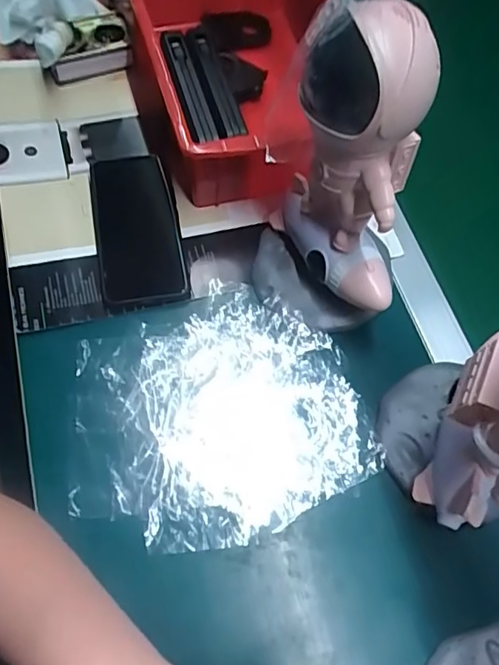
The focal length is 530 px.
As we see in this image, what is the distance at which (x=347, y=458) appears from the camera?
1.363ft

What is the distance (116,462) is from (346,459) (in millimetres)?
180

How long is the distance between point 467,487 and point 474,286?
0.588 meters

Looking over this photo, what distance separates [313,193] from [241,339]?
0.131 m

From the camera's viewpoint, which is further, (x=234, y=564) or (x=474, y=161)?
(x=474, y=161)

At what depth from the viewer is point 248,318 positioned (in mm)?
451

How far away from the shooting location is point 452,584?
0.383 m

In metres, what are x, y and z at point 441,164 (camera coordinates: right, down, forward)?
(0.236, -0.207, 0.670)

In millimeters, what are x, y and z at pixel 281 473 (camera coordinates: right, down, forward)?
(24, 109, 405)

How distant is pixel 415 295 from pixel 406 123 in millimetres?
243

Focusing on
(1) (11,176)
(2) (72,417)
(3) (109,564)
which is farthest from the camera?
(1) (11,176)

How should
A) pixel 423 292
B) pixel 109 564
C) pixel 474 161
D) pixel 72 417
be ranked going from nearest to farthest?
1. pixel 109 564
2. pixel 72 417
3. pixel 423 292
4. pixel 474 161

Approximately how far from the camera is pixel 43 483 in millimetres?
386

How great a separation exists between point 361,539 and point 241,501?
0.095 meters

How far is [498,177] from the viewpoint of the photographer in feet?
2.378

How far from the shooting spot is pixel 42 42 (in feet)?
1.578

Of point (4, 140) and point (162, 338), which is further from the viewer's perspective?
point (4, 140)

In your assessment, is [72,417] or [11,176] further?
[11,176]

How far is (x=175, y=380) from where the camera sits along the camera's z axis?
43.0cm

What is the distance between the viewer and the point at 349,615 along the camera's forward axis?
0.373m

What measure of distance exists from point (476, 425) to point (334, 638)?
0.185 meters

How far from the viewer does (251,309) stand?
45.3cm

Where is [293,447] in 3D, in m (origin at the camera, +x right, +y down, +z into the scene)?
(0.035, 0.091, 0.416)
